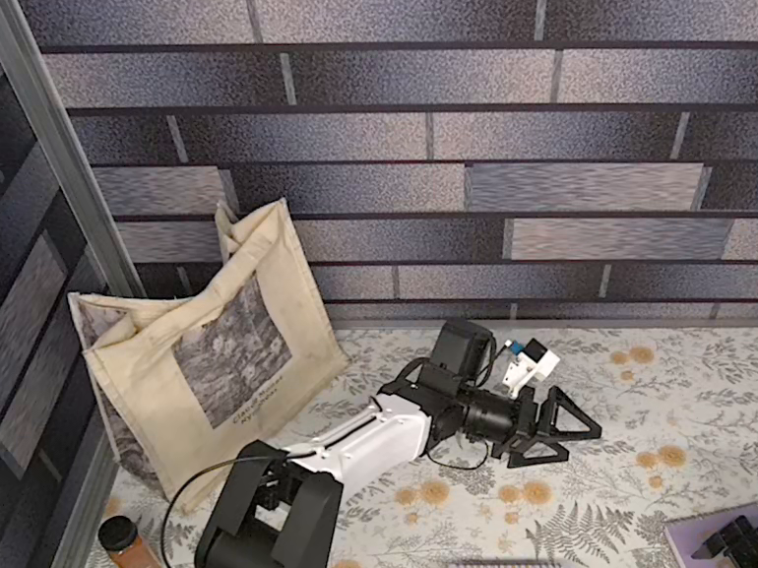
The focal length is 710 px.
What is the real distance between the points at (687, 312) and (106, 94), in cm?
96.7
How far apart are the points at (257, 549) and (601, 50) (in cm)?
75.7
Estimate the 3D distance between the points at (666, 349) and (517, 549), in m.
0.461
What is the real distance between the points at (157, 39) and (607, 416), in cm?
81.3
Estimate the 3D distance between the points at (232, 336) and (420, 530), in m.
0.371
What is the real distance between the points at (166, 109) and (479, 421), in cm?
60.7
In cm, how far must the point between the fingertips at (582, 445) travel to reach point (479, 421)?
13.8
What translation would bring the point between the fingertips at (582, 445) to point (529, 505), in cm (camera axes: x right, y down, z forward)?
-5.0, 9.6, 13.6
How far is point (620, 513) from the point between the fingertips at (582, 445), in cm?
18.8
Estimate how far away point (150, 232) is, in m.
1.124
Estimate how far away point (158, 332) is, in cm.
84.5
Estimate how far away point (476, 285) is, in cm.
122.6
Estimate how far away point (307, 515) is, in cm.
55.9
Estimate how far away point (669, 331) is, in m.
1.234
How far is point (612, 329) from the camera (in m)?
1.240
